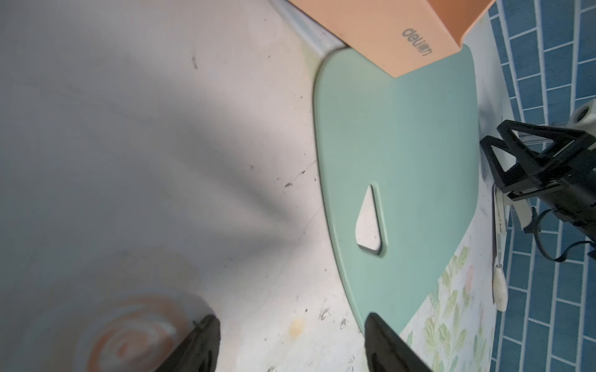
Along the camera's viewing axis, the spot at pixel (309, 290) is 13 centimetres out.
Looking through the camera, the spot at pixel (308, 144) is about 12 centimetres away.
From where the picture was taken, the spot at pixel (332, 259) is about 14 centimetres away.
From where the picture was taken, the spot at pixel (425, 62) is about 14 centimetres away.
